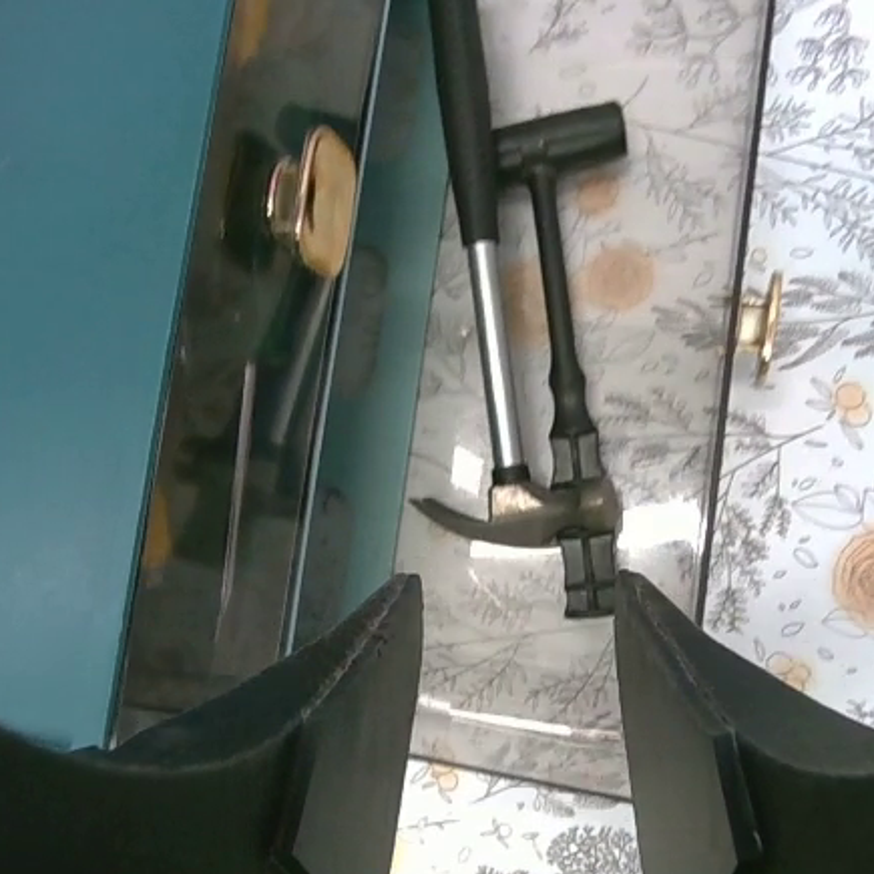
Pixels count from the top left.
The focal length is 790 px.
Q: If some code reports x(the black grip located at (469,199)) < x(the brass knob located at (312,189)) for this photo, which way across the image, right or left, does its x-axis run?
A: Left
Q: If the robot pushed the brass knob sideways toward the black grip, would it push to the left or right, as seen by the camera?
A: Right
